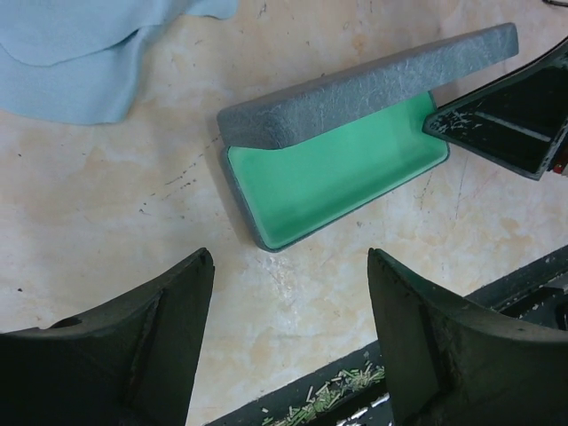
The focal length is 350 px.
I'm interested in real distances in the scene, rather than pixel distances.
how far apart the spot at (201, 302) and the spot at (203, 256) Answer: Looks like 18 mm.
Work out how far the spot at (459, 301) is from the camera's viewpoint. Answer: I'd say 91 mm.
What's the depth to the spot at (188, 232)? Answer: Around 191 mm.
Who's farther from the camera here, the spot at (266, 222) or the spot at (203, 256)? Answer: The farther one is the spot at (266, 222).
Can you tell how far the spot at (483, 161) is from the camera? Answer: Around 296 mm.
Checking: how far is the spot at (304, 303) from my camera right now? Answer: Its depth is about 223 mm.
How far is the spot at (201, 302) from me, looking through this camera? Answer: About 131 mm.
